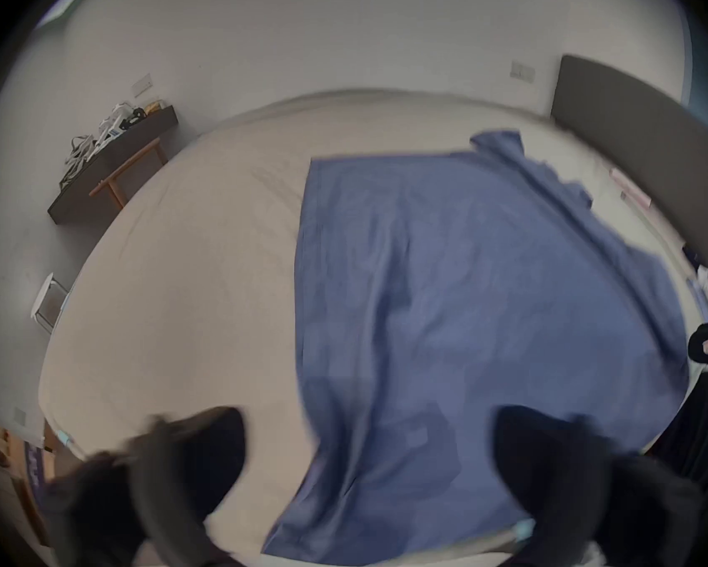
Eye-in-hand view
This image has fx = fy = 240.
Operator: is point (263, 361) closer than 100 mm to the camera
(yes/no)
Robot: no
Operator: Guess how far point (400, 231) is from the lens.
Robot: It's roughly 264 mm from the lens.
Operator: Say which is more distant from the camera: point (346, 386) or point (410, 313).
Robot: Point (410, 313), it's more distant.
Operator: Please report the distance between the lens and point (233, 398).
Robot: Looks like 171 mm.
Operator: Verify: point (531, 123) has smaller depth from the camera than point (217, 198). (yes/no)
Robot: no
